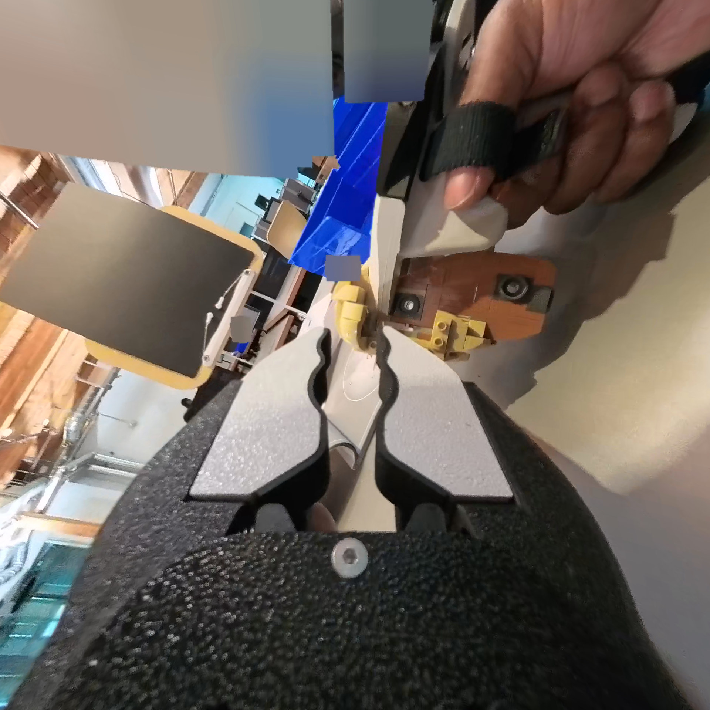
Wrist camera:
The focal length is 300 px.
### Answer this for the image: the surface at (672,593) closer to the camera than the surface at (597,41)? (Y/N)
Y

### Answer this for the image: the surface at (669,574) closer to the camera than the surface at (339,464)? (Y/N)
Y

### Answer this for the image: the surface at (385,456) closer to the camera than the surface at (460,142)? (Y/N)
Y

